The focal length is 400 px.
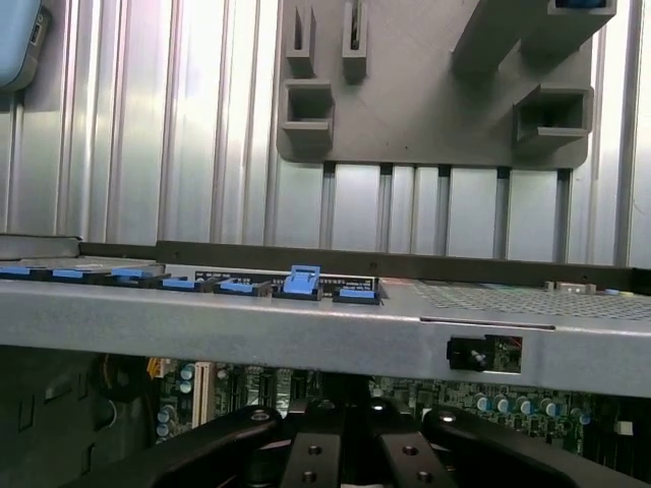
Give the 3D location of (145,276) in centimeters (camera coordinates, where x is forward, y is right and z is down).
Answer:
(14.4, -6.4, 1.0)

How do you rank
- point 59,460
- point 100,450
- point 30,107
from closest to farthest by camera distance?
1. point 59,460
2. point 100,450
3. point 30,107

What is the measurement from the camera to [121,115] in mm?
295

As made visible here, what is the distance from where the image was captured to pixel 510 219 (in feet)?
0.899

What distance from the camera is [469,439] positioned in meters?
0.093

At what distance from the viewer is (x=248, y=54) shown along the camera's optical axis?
288mm

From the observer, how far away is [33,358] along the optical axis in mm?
172

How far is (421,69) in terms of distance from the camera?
273 mm

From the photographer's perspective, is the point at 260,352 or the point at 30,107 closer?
the point at 260,352

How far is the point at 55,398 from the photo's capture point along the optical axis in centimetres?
18.6

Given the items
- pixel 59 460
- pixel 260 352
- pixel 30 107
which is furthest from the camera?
pixel 30 107

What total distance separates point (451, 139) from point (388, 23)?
0.092m

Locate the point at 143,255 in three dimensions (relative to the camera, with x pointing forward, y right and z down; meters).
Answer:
(0.288, -0.131, 0.005)

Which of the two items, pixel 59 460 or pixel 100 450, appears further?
pixel 100 450

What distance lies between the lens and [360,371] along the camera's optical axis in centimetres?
11.0

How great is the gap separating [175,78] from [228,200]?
99mm

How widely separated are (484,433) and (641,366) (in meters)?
0.049

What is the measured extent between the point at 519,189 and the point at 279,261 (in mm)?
172

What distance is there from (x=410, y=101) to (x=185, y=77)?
0.537 ft

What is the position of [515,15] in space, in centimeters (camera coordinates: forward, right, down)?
(20.3, 9.8, -12.0)

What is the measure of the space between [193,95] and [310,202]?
118 mm

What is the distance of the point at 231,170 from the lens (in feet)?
0.951

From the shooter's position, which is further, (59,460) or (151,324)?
(59,460)
